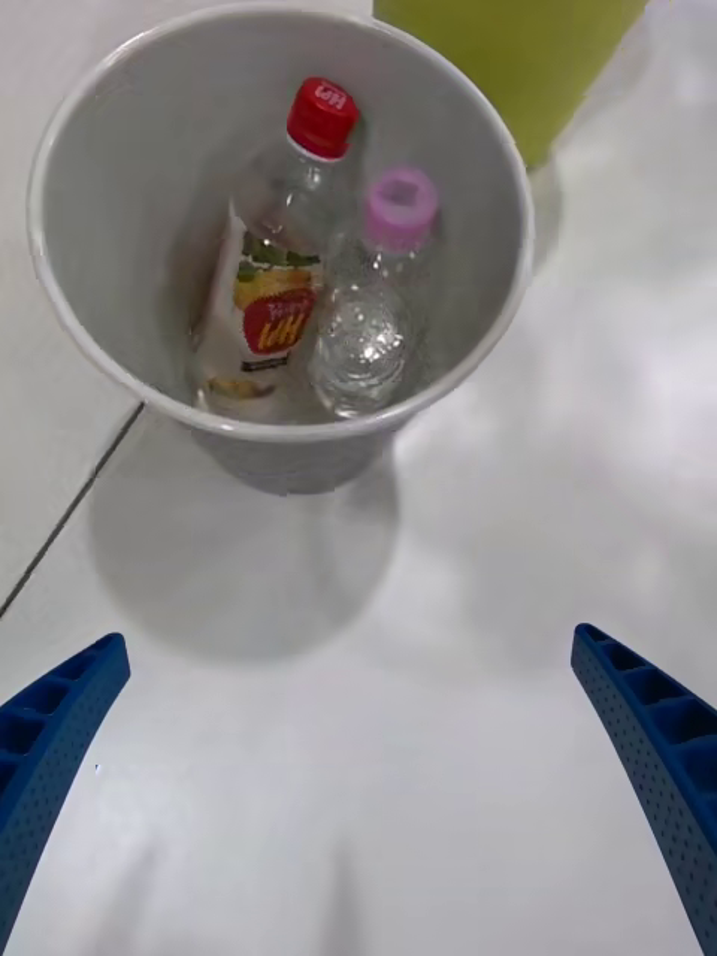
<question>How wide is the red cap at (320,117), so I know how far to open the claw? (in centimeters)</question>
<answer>Close to 3.0 centimeters.</answer>
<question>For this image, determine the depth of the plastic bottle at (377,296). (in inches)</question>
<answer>About 12.3 inches from the camera.</answer>
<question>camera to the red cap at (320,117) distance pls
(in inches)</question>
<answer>11.1 inches.</answer>
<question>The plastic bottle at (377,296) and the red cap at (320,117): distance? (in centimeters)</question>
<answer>They're about 8.8 centimeters apart.</answer>
